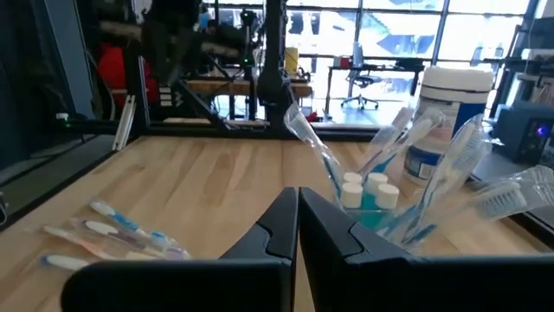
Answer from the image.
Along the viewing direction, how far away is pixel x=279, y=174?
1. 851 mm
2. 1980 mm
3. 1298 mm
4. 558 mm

4

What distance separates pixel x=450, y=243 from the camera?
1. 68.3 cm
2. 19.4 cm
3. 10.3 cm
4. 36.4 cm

4

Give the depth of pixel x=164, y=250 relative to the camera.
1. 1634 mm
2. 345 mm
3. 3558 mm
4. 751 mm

2

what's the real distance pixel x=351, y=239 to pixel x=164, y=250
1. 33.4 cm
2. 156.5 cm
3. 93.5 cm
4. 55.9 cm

1

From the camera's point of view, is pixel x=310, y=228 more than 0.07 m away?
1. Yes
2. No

1

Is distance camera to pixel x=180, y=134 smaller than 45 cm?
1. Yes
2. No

2

